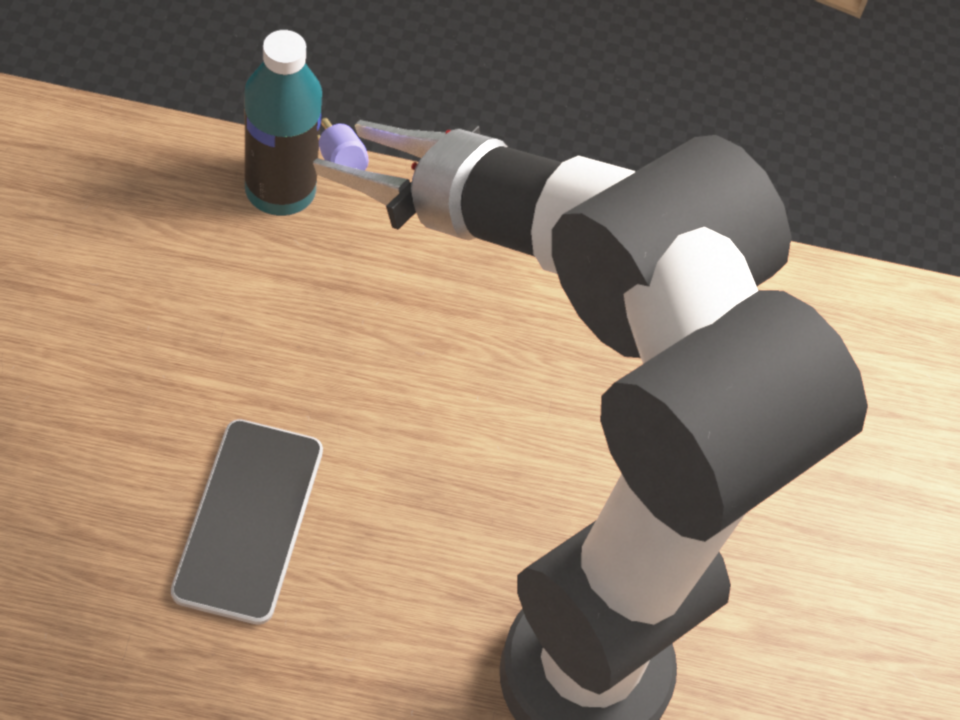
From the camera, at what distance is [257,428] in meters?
1.295

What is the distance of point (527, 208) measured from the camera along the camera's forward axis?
1008 millimetres

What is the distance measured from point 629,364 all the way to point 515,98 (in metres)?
1.372

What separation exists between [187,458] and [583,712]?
0.339 m

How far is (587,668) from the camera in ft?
3.549

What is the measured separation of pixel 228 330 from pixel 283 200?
11.6cm

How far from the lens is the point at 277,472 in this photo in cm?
127.8

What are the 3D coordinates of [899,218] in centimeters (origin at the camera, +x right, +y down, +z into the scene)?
(62.2, -21.0, 264.4)

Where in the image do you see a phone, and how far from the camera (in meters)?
(247, 522), 1.255 meters

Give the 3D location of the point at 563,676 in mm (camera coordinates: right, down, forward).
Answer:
(55, 207, 1164)

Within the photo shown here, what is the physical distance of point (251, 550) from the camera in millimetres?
1244

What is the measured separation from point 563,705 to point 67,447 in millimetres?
400

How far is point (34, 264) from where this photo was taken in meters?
1.355

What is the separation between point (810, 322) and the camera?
0.871 meters

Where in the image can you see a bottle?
(282, 128)

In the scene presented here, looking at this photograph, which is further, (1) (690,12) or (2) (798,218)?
(1) (690,12)

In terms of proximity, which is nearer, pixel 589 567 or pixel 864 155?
pixel 589 567

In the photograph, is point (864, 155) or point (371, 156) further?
point (864, 155)

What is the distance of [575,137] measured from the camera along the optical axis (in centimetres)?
265.5
